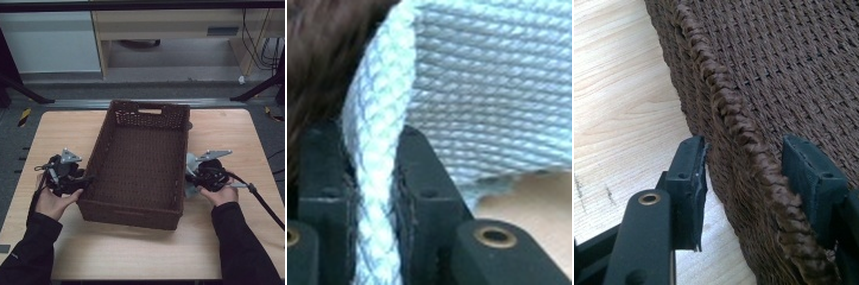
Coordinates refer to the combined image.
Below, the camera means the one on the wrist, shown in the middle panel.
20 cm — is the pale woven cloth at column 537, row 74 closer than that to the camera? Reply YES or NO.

YES

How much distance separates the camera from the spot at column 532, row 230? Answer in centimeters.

15.6 cm

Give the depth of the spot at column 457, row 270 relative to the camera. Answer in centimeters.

7.2 cm

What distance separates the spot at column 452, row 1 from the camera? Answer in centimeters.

9.6 cm

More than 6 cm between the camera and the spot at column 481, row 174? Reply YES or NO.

YES

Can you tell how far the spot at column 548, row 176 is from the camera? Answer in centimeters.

16.4 cm

